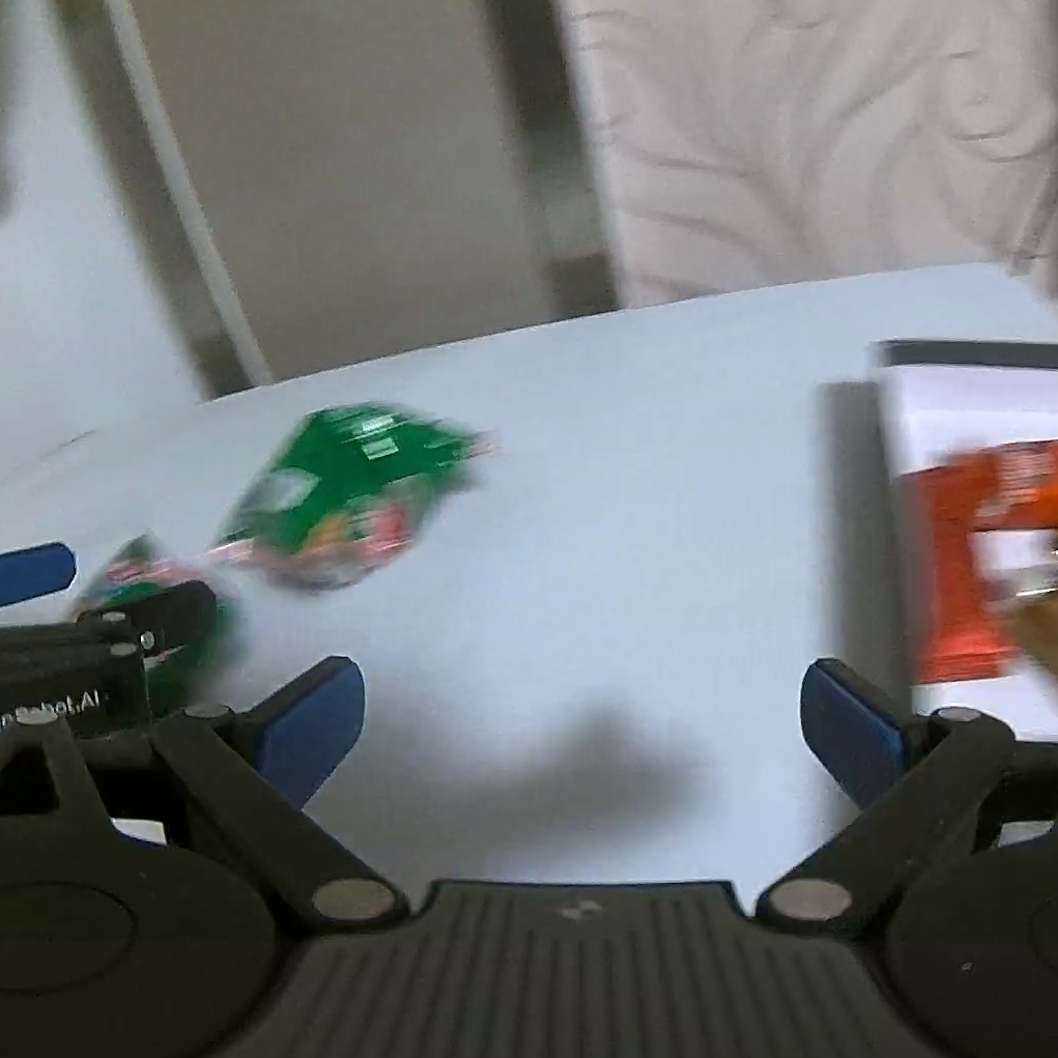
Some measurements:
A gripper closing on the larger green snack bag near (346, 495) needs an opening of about 91 mm.
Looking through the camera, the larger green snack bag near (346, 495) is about 331 mm away.
